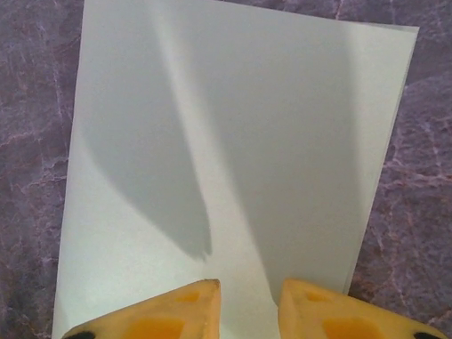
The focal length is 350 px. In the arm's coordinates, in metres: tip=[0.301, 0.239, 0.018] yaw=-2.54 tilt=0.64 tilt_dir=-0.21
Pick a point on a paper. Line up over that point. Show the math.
Paper: at (232, 124)
Spot straight below the gripper: (260, 291)
Gap right in the image ≈ -0.007 m
Gap up in the image ≈ 0.048 m
Image right, in the arm's axes = (cos(yaw), sin(yaw)) = (cos(-2.54), sin(-2.54)) = (-0.824, -0.566)
Image up, in the arm's axes = (-sin(yaw), cos(yaw)) = (0.566, -0.824)
Move = gap right × image right + gap up × image up = -0.007 × (-0.824, -0.566) + 0.048 × (0.566, -0.824) = (0.033, -0.036) m
Goal = tip + move = (0.301, 0.239) + (0.033, -0.036) = (0.334, 0.203) m
Length of the move = √(0.033² + (-0.036)²) = 0.049 m
Already lined up (within 0.02 m)? 0.049 ≥ 0.02, so no
